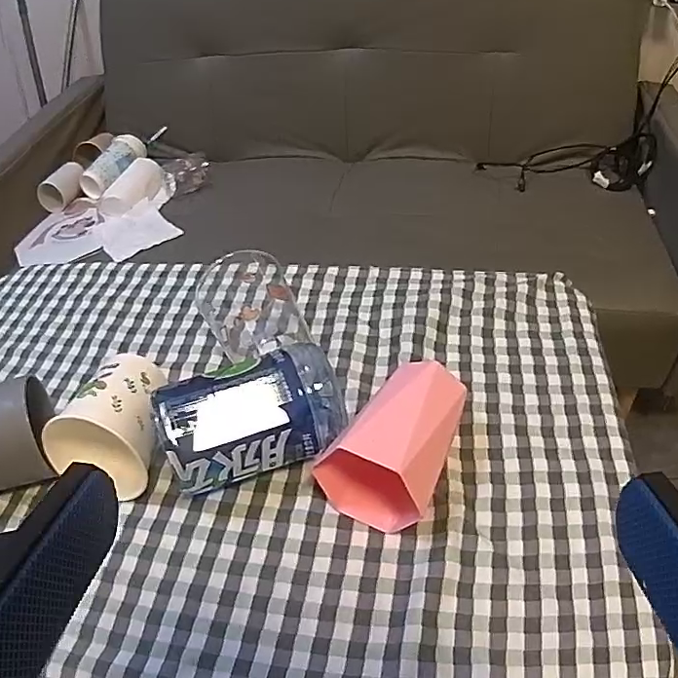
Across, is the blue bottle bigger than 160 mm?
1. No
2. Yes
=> 1
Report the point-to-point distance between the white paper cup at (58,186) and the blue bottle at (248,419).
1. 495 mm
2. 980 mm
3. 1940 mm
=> 2
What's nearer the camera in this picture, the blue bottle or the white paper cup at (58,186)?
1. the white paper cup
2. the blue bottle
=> 2
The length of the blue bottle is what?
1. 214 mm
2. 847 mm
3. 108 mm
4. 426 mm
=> 3
